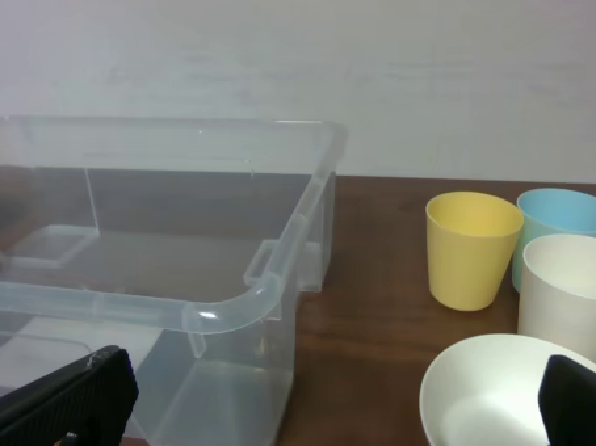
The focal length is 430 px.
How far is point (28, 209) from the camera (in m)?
0.460
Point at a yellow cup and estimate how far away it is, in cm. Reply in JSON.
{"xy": [475, 221], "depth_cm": 36.3}
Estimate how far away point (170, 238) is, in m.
0.459
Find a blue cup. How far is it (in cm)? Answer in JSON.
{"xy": [563, 211], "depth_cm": 36.4}
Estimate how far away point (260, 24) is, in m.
0.511
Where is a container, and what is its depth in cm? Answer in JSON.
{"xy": [149, 248], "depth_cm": 44.4}
